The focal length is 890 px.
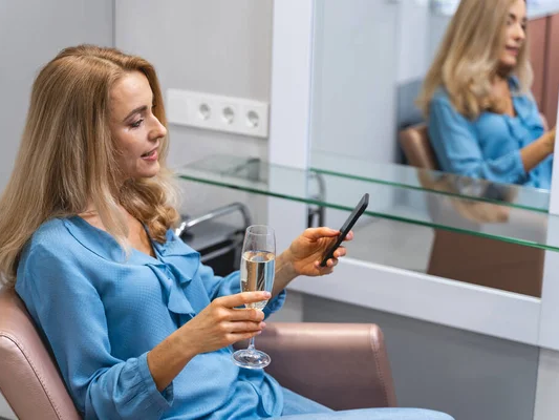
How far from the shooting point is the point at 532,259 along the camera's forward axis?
98.7 inches

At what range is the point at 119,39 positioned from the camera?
2.95 metres

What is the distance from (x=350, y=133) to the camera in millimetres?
2758

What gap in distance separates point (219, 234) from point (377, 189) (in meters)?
0.52

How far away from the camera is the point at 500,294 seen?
250 centimetres

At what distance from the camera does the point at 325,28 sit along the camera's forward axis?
8.71 ft

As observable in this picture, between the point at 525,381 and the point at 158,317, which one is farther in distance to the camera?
the point at 525,381

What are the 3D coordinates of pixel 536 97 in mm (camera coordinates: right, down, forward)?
(713, -313, 2472)

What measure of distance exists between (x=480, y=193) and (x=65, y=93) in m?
1.30

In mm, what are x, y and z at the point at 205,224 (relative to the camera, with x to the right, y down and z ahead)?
(-239, 46, 2851)

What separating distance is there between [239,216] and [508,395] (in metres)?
0.99

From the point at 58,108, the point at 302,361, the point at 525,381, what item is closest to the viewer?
the point at 58,108

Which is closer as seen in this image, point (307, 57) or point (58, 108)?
point (58, 108)

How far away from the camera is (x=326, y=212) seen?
9.21 feet

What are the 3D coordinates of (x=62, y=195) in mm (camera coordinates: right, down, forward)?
(-446, -29, 1818)

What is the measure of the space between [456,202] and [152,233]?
0.94m

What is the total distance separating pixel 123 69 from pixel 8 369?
0.64m

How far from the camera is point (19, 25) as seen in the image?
2563mm

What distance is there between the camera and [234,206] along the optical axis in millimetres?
2848

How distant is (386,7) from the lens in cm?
267

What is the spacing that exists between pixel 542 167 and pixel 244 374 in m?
1.02

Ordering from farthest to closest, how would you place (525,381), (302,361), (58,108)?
(525,381) → (302,361) → (58,108)

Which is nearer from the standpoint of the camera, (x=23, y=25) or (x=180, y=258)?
(x=180, y=258)
